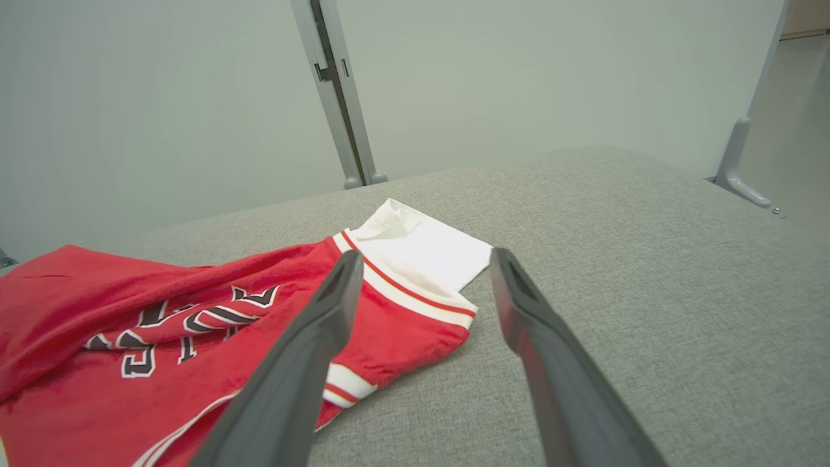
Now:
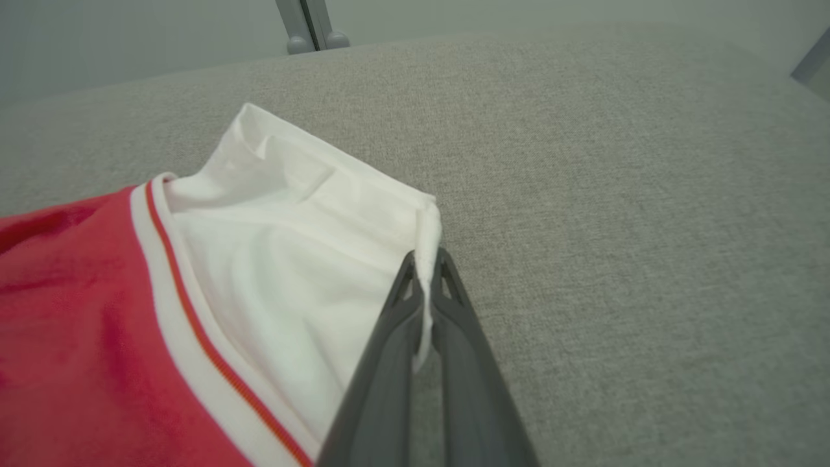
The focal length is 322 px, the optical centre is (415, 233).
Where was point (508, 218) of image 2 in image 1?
[505, 236]
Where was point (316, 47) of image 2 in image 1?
[364, 182]
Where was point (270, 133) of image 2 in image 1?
[397, 208]
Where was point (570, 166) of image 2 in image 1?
[533, 214]
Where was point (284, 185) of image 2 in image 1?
[404, 228]
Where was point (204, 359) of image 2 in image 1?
[388, 283]
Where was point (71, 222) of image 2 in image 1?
[304, 251]
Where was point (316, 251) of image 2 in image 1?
[424, 248]
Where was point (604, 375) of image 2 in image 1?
[553, 280]
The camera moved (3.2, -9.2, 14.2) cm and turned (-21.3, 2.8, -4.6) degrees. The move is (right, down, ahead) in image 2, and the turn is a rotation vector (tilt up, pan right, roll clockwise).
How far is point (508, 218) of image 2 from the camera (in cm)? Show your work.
In image 1: (505, 236)
Lens distortion: small
Corrected for the turn = (505, 236) rotated by (21.3, -2.8, 4.6) degrees = (498, 119)
Shift in y = 119 - 218 = -99 px
Pixels from centre = 119 - 233 = -114 px
Depth = (focal length × move down - pixels from centre × move ahead) / shift = (322 × (-9.2) - (-114) × 14.2) / (-99) = (-2962.4 - (-1618.8)) / (-99) = -1343.6 / (-99) = 13.6 cm
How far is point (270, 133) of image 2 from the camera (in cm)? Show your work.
In image 1: (397, 208)
Lens distortion: small
Corrected for the turn = (397, 208) rotated by (21.3, -2.8, 4.6) degrees = (386, 75)
Shift in x = 386 - 270 = 116 px
Pixels from centre = 386 - 415 = -29 px
Depth = (focal length × move right - pixels from centre × move ahead) / shift = (322 × 3.2 - (-29) × 14.2) / 116 = (1030.4 - (-411.8)) / 116 = 1442.2 / 116 = 12.4 cm
